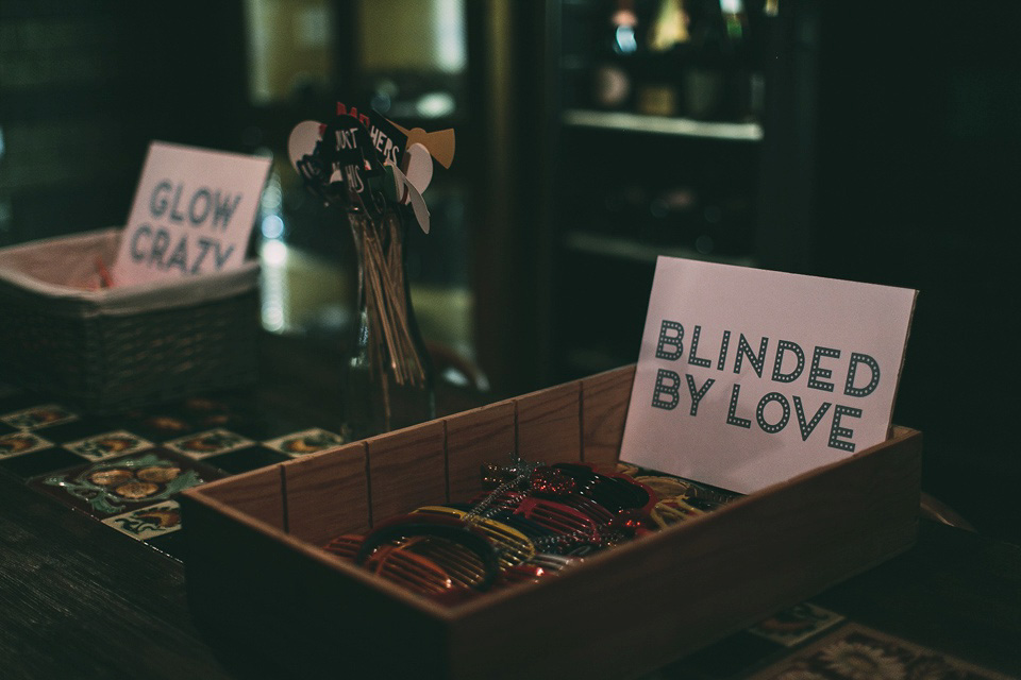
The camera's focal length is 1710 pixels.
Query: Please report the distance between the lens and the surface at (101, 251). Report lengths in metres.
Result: 1.65 m.
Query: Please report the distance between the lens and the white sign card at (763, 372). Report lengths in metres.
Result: 1.14 m.
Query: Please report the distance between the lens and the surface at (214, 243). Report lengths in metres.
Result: 1.50 m.
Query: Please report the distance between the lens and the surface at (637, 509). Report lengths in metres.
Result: 1.09 m.
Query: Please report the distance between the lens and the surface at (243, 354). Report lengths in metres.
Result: 1.48 m.
